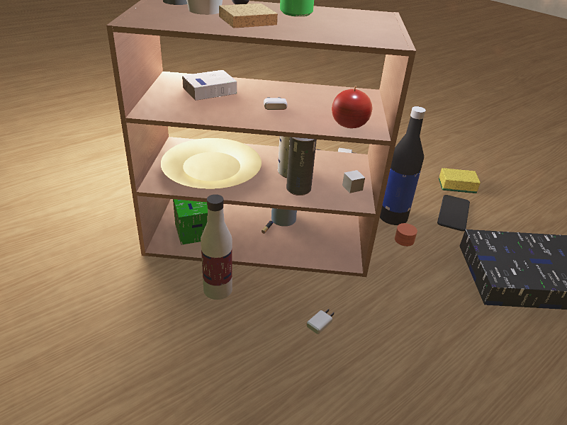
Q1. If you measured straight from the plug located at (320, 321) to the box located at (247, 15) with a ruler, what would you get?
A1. 57.6 centimetres.

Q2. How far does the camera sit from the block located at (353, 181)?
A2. 101.2 centimetres.

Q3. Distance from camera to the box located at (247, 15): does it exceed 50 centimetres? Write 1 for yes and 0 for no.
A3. 1

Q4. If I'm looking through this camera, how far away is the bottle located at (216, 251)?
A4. 91.7 centimetres.

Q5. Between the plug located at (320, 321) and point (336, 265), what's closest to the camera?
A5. The plug located at (320, 321).

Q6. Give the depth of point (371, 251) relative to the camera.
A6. 102.9 centimetres.

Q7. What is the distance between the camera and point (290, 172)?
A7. 98.2 centimetres.

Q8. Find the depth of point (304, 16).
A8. 91.1 centimetres.

